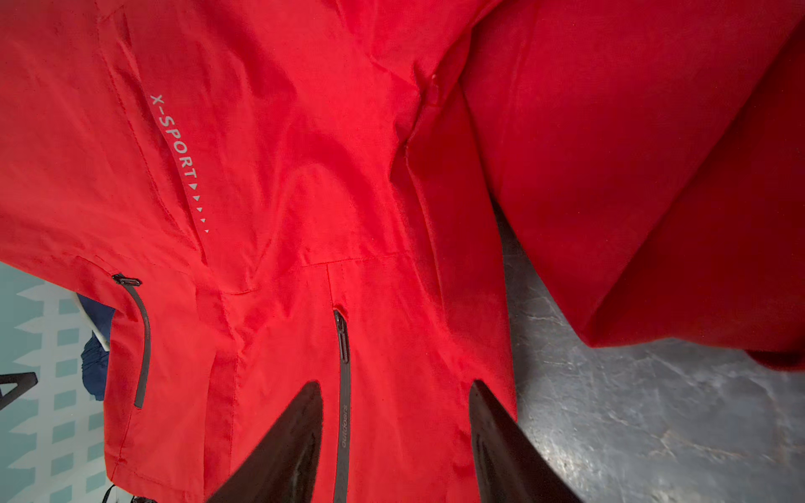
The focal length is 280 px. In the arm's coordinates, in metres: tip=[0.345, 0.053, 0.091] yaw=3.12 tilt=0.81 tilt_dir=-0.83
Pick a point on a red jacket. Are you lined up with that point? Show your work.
Red jacket: pixel (258, 156)
Spot straight below the gripper: (462, 362)
Error right in the image ≈ -0.118 m
Error up in the image ≈ 0.110 m
Image right, in the arm's axes = (cos(yaw), sin(yaw)) = (cos(3.12), sin(3.12)) = (-1.000, 0.022)
Image up, in the arm's axes = (-sin(yaw), cos(yaw)) = (-0.022, -1.000)
Move = error right × image right + error up × image up = -0.118 × (-1.000, 0.022) + 0.110 × (-0.022, -1.000) = (0.116, -0.113) m
Goal = tip + move = (0.345, 0.053) + (0.116, -0.113) = (0.461, -0.060) m
Distance to move = √(0.116² + (-0.113)²) = 0.162 m
Lined up (within 0.02 m)? 0.162 ≥ 0.02, so no
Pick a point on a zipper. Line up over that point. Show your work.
Zipper: pixel (130, 283)
Spot straight below the gripper: (462, 362)
Error right in the image ≈ -0.408 m
Error up in the image ≈ 0.024 m
Image right, in the arm's axes = (cos(yaw), sin(yaw)) = (cos(3.12), sin(3.12)) = (-1.000, 0.022)
Image up, in the arm's axes = (-sin(yaw), cos(yaw)) = (-0.022, -1.000)
Move = error right × image right + error up × image up = -0.408 × (-1.000, 0.022) + 0.024 × (-0.022, -1.000) = (0.407, -0.033) m
Goal = tip + move = (0.345, 0.053) + (0.407, -0.033) = (0.752, 0.020) m
Distance to move = √(0.407² + (-0.033)²) = 0.408 m
Already lined up (within 0.02 m)? 0.408 ≥ 0.02, so no
